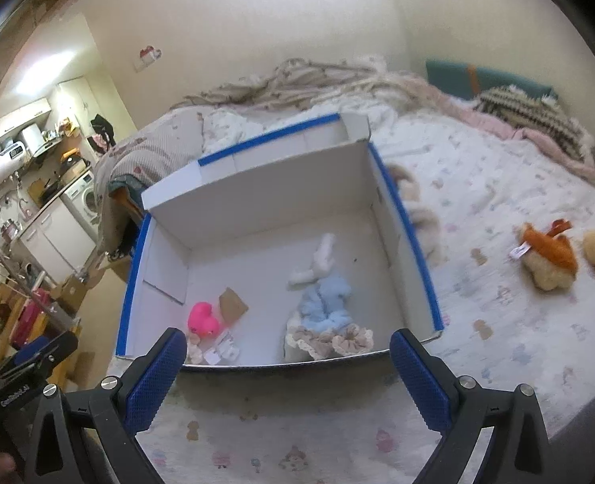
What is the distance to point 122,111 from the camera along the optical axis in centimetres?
267.3

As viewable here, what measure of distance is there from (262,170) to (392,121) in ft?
2.41

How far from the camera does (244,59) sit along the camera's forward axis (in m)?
1.28

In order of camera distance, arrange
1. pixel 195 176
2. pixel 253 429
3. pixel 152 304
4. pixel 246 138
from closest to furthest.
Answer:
1. pixel 253 429
2. pixel 152 304
3. pixel 195 176
4. pixel 246 138

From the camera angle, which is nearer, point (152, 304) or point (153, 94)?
point (152, 304)

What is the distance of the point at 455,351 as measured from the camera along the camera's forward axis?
210 mm

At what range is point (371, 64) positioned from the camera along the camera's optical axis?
1178mm

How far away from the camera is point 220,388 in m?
0.26

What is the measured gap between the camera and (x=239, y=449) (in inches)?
7.57

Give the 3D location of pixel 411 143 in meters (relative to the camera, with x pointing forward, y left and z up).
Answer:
(0.623, -0.332, 0.293)

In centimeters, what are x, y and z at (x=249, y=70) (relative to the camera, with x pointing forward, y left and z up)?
(133.2, 30.5, 115.9)

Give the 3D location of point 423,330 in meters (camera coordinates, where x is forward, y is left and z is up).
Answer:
(0.185, -0.111, -0.076)

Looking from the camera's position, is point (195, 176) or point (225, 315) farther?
point (195, 176)

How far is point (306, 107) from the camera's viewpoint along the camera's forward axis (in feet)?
3.90

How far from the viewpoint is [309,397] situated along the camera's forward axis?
0.23 meters

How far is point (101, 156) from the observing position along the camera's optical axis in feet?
7.46

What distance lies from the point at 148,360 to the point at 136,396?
0.76 inches

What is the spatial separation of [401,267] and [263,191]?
0.20 meters

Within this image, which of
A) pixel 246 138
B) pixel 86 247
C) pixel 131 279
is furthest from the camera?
pixel 86 247

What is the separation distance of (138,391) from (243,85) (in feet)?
5.35

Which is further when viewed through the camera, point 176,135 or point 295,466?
point 176,135

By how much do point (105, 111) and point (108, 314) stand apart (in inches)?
117.93

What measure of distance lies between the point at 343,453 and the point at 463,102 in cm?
132.4
